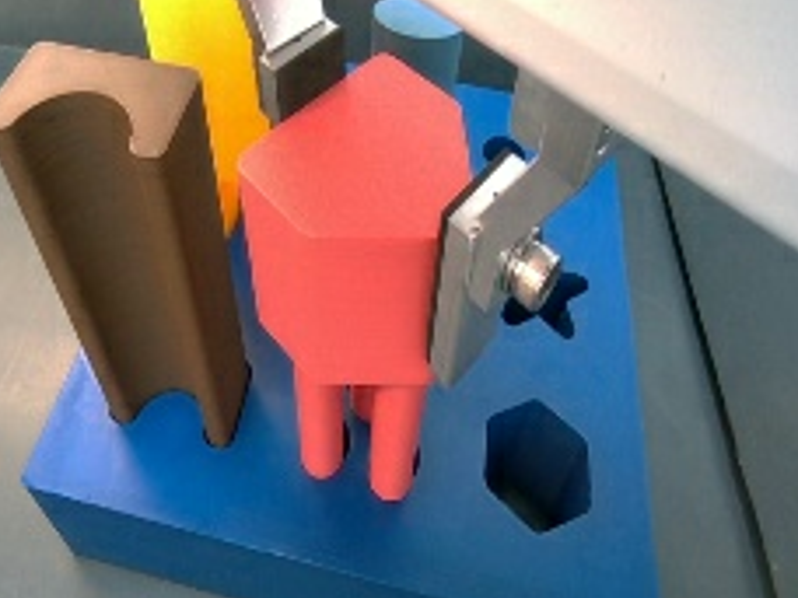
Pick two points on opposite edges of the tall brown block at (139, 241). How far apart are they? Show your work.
Real size ≈ 5.2 cm
Endpoints: (43, 258), (222, 228)
Apparent size = sqrt((222 - 43)^2 + (258 - 228)^2) = 181 px
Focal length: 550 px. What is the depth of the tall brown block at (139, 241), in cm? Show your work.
Depth = focal length * real size / apparent size = 550 * 5.2 / 181 = 15.8 cm
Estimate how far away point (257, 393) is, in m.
0.220
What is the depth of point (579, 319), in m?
0.241
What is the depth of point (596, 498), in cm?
20.3
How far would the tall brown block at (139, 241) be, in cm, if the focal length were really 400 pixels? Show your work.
Depth = focal length * real size / apparent size = 400 * 5.2 / 181 = 11.5 cm
